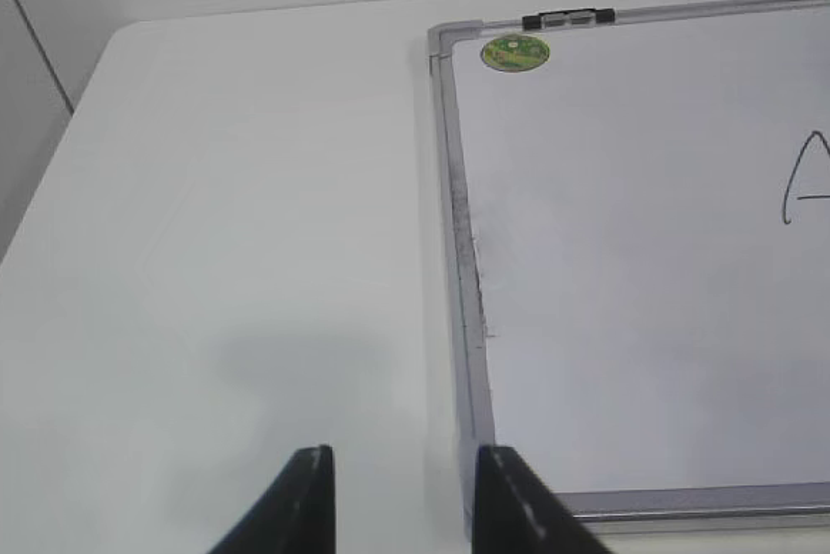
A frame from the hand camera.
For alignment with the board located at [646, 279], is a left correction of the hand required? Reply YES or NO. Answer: NO.
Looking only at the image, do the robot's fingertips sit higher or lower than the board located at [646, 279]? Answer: Lower.
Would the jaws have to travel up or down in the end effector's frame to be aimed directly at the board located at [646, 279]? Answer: Down.
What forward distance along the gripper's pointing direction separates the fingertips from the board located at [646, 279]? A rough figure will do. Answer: 0.30 metres.
